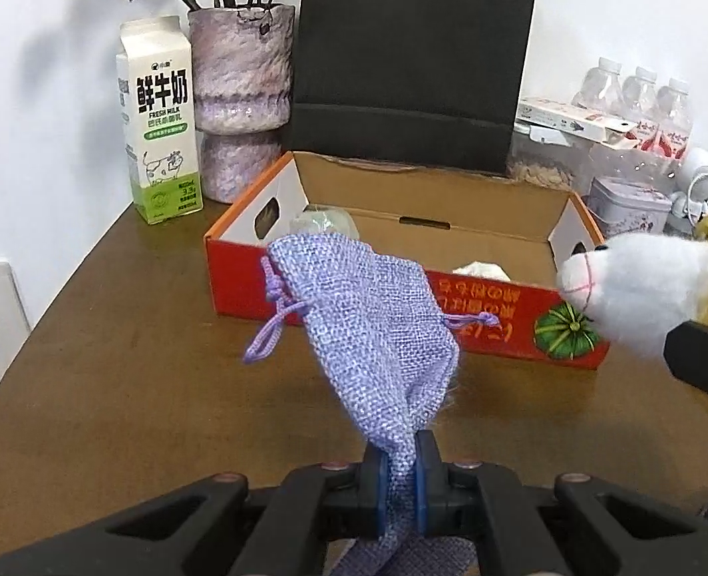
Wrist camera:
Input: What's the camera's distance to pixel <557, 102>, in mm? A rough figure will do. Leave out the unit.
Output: 580
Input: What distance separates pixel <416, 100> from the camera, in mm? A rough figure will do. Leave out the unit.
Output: 525
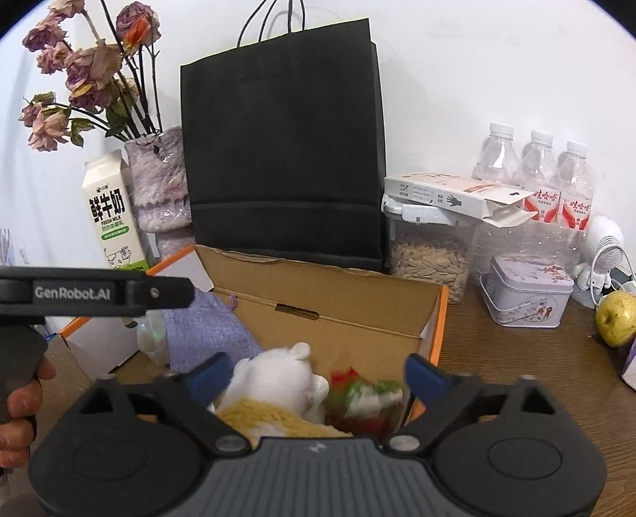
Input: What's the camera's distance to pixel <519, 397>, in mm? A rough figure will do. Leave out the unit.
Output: 66
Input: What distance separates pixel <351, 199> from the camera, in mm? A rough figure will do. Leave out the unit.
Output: 296
